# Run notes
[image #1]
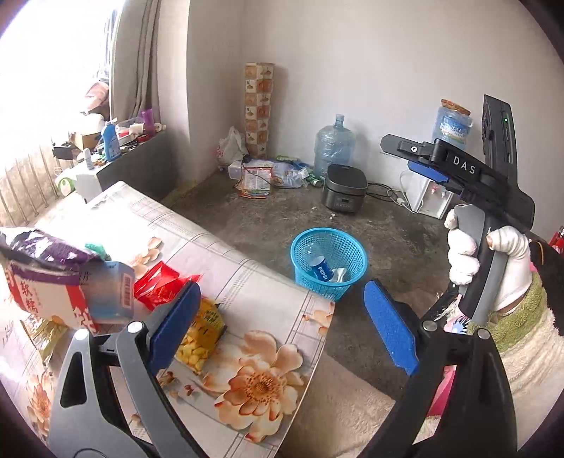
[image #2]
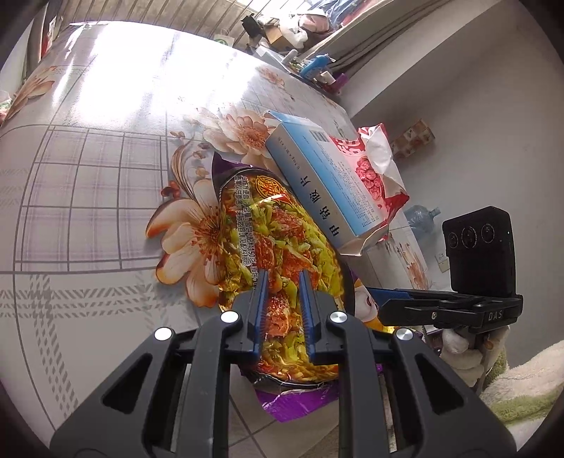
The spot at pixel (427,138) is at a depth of one thousand three hundred fifty-nine millimetres.
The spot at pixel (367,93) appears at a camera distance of one thousand two hundred fifty-six millimetres.
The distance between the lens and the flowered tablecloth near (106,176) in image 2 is one hundred two millimetres.
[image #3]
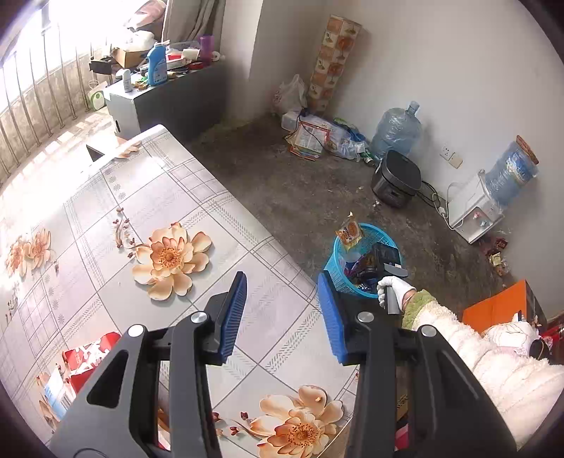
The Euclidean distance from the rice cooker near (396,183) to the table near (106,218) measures one thousand ninety-six millimetres.
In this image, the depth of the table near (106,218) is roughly two hundred forty-six millimetres.
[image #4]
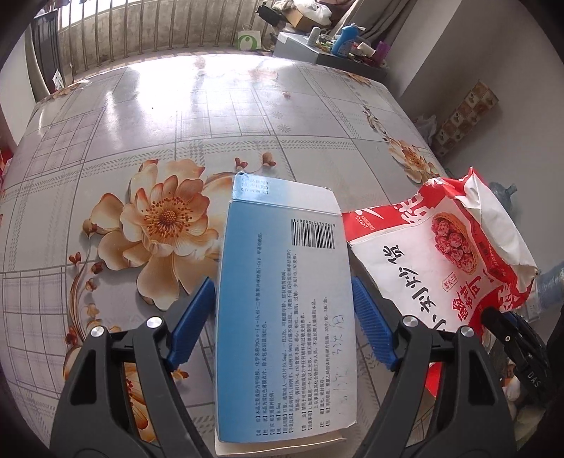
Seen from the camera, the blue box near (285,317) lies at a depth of eighty-six millimetres.
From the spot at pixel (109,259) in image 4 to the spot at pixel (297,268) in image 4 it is one hundred twenty-one millimetres.
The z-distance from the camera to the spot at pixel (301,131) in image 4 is two hundred nineteen millimetres.
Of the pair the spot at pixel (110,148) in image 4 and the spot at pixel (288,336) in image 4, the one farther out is the spot at pixel (110,148) in image 4.
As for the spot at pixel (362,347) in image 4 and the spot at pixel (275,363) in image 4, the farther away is the spot at pixel (362,347) in image 4.
